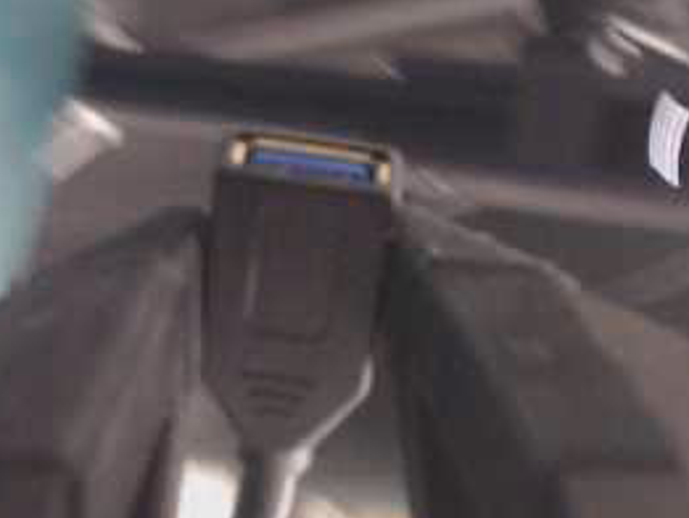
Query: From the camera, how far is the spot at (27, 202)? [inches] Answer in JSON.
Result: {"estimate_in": 19.2}
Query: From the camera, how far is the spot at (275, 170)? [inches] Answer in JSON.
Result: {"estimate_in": 6.1}
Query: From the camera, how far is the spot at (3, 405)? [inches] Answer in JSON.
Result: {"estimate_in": 3.6}
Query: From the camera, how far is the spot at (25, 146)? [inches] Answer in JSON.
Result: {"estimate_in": 18.8}
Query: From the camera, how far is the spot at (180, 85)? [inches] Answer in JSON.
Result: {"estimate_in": 18.3}
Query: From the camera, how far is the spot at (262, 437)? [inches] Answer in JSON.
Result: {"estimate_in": 6.4}
